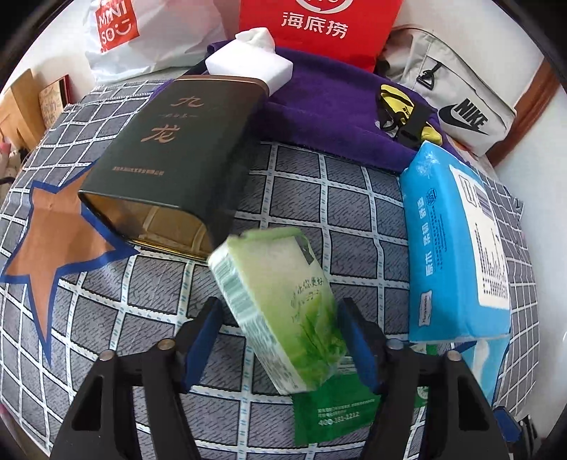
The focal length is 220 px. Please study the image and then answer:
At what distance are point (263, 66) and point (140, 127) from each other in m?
0.143

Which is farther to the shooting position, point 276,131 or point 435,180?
point 276,131

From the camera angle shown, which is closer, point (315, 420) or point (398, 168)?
point (315, 420)

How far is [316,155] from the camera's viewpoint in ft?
0.588

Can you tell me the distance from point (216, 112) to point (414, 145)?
20.7 cm

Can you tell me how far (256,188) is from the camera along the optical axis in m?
0.155

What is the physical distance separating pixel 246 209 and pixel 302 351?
0.098m

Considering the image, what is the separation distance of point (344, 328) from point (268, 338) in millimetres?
38

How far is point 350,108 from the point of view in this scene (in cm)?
22.2

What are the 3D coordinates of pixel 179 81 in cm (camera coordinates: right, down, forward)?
(-7.4, -12.1, 11.3)

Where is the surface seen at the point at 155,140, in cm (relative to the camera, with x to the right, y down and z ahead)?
(-6.0, -5.1, 8.4)

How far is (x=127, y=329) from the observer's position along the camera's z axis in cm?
10.1

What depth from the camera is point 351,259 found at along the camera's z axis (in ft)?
0.471

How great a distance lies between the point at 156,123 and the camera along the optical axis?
0.293ft

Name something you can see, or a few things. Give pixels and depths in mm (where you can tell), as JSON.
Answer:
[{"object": "flat green sachet", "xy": [333, 406], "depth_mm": 91}, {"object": "purple cloth", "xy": [318, 107], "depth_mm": 209}, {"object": "dark tin", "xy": [173, 159], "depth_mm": 81}, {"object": "brown star", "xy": [53, 237]}, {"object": "red bag", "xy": [318, 28]}, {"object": "big blue tissue pack", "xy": [458, 255], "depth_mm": 99}]

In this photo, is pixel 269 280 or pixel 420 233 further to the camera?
pixel 420 233

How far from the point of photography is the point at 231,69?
0.517ft

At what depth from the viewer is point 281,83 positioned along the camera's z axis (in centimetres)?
17.5
